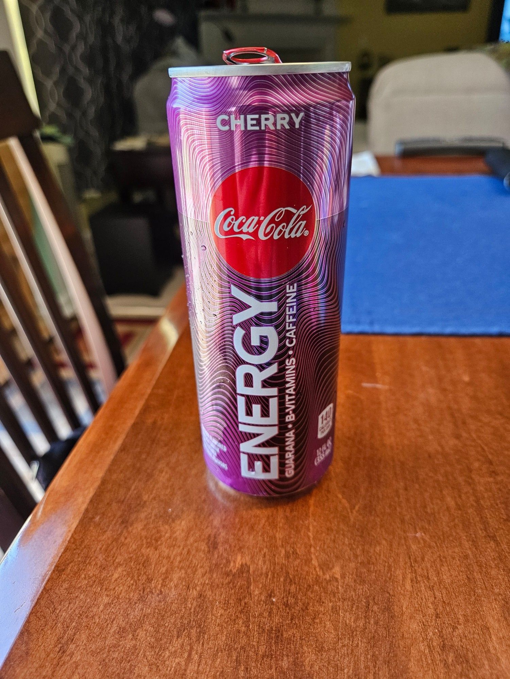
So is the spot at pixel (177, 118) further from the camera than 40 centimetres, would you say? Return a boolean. false
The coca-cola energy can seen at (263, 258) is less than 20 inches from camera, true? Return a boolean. true
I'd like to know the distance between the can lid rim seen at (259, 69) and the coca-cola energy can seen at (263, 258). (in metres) ~0.056 metres
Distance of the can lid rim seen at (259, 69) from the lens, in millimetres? ~197 millimetres
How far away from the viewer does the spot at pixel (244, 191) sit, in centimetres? ~20.6 centimetres
